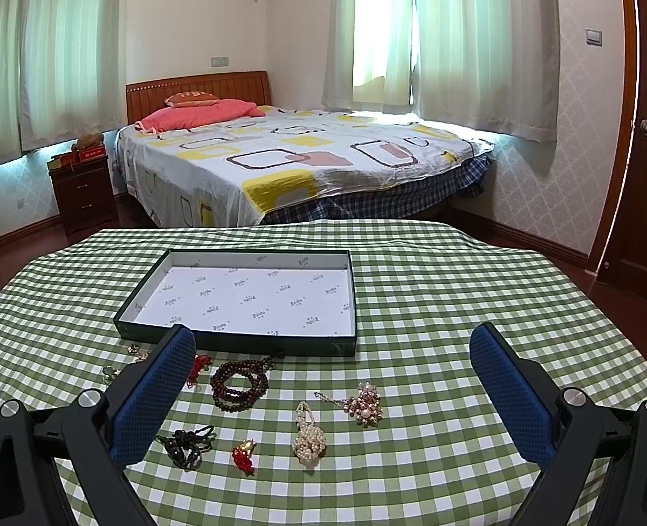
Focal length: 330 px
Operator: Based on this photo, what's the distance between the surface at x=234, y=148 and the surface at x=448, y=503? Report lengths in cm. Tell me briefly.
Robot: The surface at x=448, y=503 lies at a distance from the surface at x=234, y=148 of about 124.6 cm.
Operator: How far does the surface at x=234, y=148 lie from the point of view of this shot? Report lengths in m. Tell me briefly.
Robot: The surface at x=234, y=148 lies at roughly 1.186 m from the camera.
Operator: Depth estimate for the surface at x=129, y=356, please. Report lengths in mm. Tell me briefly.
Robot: From the lens, the surface at x=129, y=356 is about 380 mm away.
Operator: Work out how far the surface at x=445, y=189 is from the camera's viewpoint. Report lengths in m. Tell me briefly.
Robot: The z-distance from the camera to the surface at x=445, y=189 is 1.393 m.
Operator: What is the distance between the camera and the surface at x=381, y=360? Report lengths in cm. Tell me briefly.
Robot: From where the picture was taken, the surface at x=381, y=360 is about 38.9 cm away.
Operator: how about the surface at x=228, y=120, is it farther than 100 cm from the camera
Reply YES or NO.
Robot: YES
